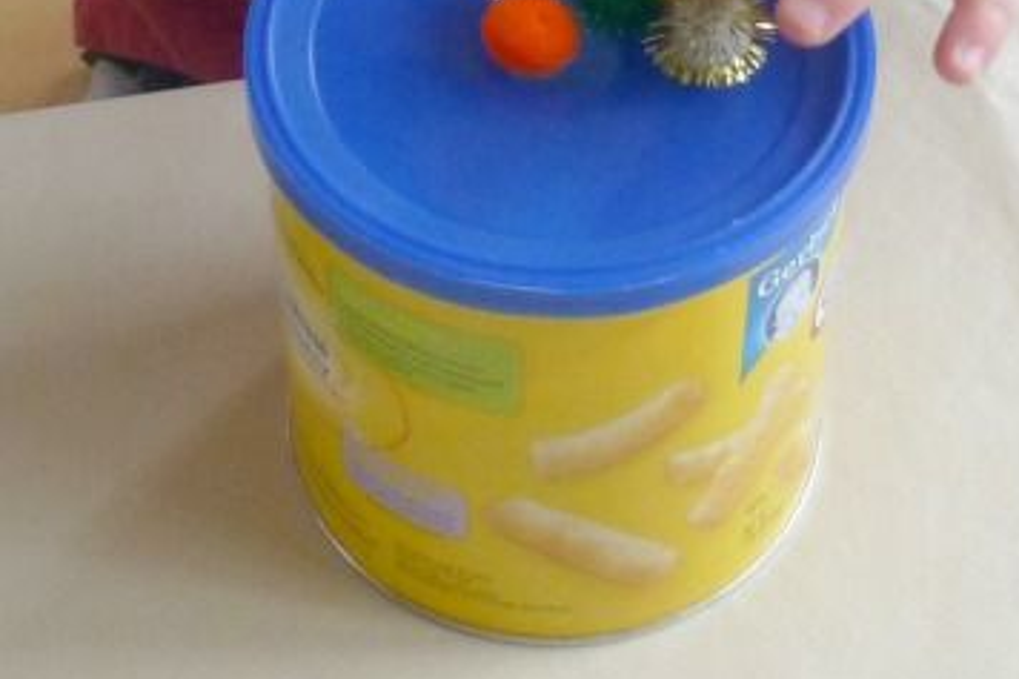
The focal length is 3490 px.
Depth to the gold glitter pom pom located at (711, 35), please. roughly 57.6 centimetres
